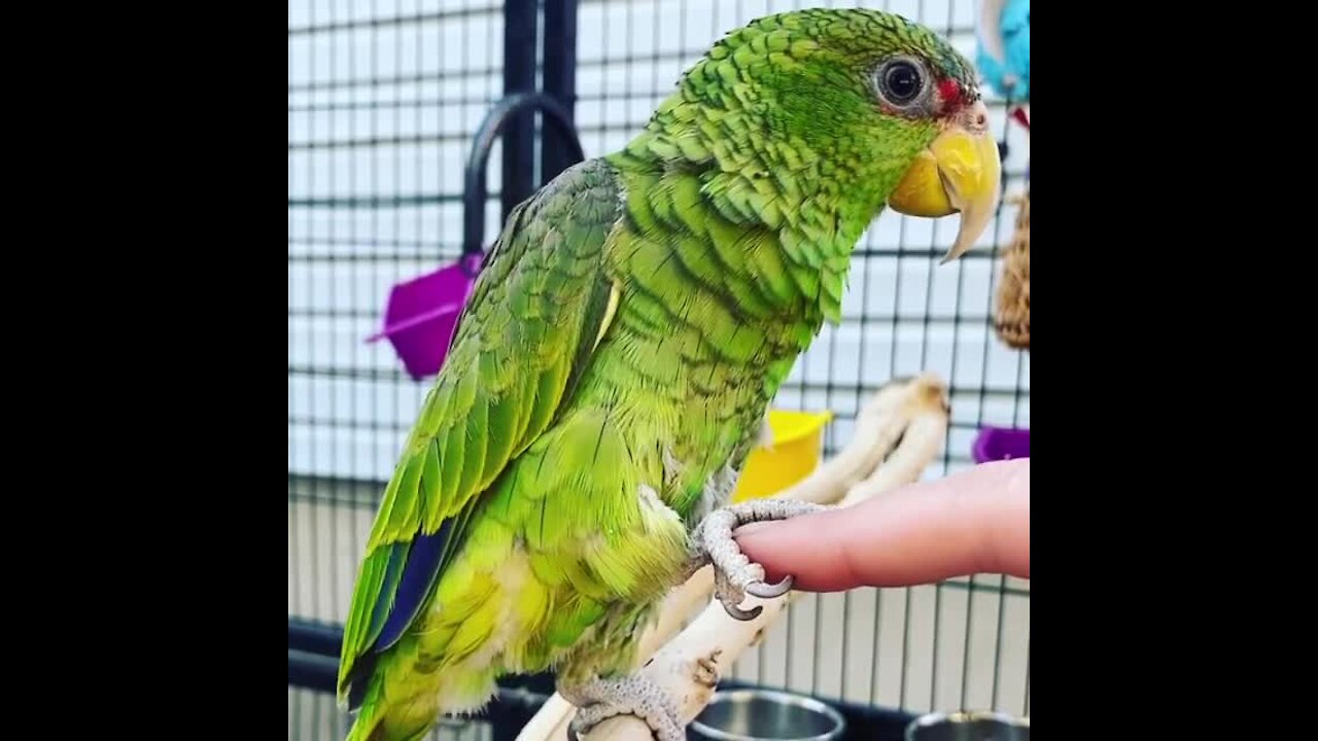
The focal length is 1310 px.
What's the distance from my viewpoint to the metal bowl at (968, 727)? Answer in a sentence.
The photo places the metal bowl at (968, 727) at a depth of 0.975 m.
